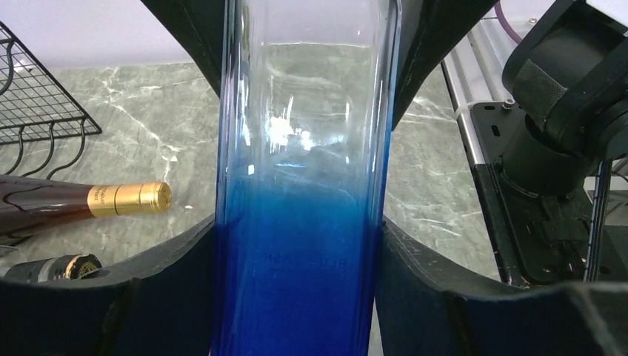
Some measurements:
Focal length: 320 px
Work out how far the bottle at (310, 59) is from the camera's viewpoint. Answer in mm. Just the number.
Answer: 105
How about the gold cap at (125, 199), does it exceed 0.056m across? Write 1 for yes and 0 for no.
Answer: 0
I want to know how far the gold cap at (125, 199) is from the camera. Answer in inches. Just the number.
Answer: 10.9
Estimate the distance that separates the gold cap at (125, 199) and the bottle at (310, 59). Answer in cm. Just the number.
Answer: 24.4
